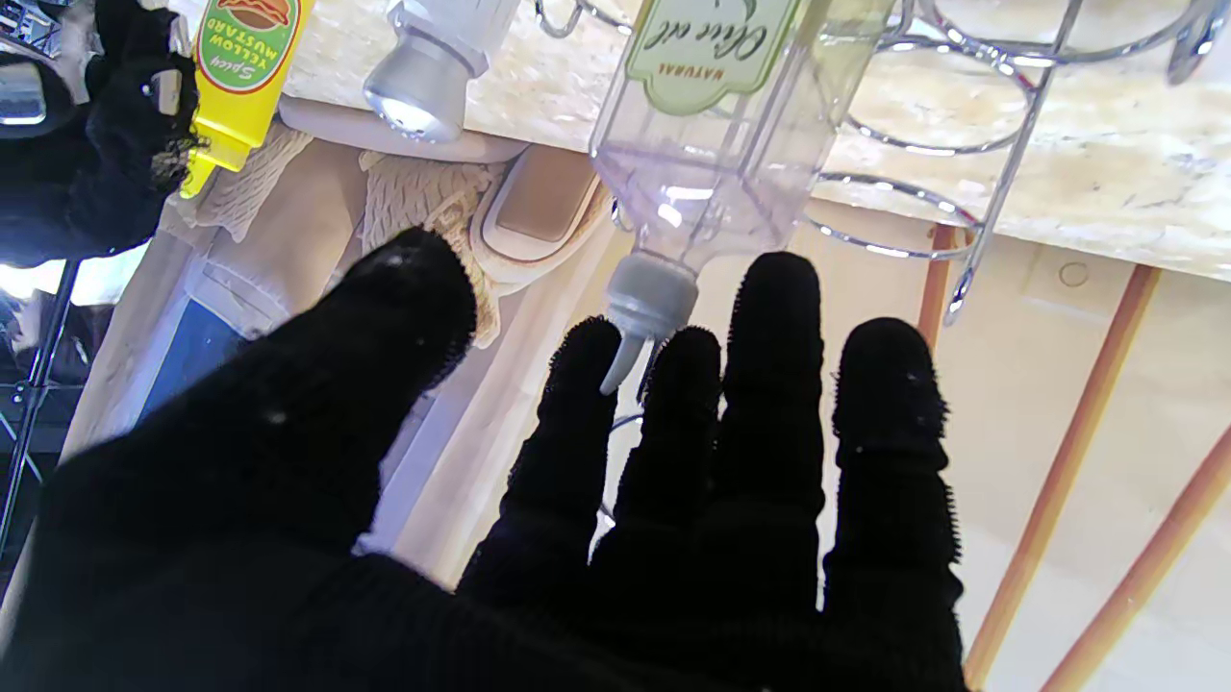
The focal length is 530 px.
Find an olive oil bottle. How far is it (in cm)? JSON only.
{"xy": [716, 126], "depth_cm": 10.6}
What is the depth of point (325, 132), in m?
0.66
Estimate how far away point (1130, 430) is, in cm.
27.6
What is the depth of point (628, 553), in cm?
11.1
